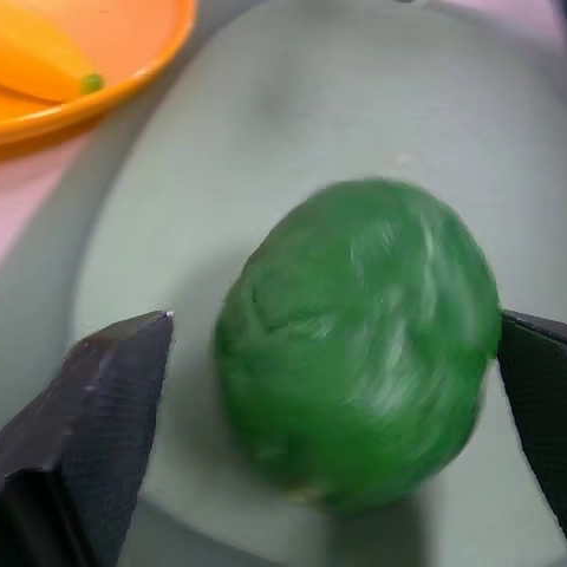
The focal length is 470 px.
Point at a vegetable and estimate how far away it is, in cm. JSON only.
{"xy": [359, 337], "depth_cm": 7.5}
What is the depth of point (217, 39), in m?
0.228
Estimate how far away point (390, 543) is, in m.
0.104
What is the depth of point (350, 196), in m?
0.091
